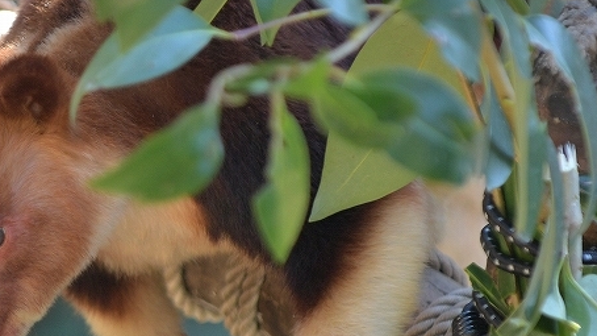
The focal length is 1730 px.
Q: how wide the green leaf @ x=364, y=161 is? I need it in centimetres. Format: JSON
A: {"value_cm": 5.4}
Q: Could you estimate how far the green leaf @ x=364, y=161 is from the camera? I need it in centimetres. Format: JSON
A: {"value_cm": 81.2}
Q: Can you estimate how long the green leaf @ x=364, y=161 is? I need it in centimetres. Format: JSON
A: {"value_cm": 10.0}
